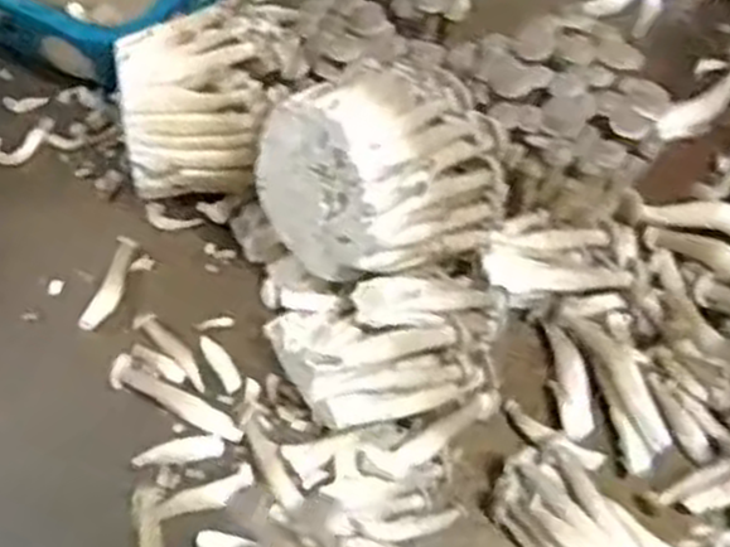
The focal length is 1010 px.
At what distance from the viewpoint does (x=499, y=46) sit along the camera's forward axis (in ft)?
2.511

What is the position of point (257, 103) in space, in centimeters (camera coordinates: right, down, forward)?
(-7.5, -11.8, 69.2)

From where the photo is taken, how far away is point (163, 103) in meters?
0.710

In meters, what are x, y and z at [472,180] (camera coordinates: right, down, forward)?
(0.066, -0.060, 0.661)

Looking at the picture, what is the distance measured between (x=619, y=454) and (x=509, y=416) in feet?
0.237

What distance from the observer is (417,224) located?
0.638 m

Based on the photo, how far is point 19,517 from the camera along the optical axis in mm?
641

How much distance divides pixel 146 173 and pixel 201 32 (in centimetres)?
11.1

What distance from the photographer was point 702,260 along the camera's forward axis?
30.55 inches

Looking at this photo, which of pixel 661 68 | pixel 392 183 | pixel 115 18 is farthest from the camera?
pixel 661 68

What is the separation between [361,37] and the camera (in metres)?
0.752

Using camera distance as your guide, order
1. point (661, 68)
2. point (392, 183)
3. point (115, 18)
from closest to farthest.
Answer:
point (392, 183) → point (115, 18) → point (661, 68)

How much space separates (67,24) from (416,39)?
0.927ft

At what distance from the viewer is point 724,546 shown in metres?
0.659

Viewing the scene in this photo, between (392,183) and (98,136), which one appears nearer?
(392,183)

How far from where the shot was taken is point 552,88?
736 millimetres

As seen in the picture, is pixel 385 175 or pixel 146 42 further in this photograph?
pixel 146 42

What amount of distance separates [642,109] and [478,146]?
15.0cm

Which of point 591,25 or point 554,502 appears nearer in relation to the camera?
point 554,502

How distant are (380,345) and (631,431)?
17.7 centimetres

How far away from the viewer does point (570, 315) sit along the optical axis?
28.79 inches

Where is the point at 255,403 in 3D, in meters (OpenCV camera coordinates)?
(-0.076, 0.090, 0.694)

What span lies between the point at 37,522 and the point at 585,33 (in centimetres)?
52.3
